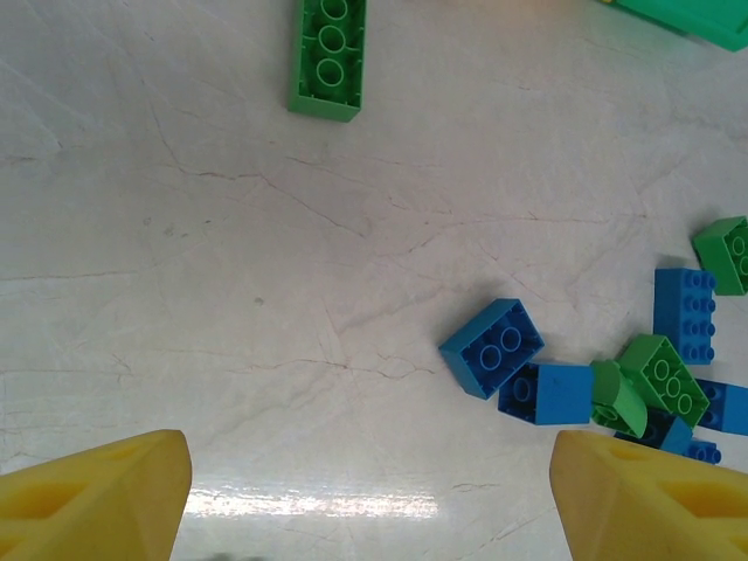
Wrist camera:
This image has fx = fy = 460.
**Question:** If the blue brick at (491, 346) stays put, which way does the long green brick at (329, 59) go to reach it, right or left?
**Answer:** right

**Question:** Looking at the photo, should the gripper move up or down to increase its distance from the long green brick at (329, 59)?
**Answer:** down

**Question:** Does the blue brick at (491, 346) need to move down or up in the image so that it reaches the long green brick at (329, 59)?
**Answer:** up

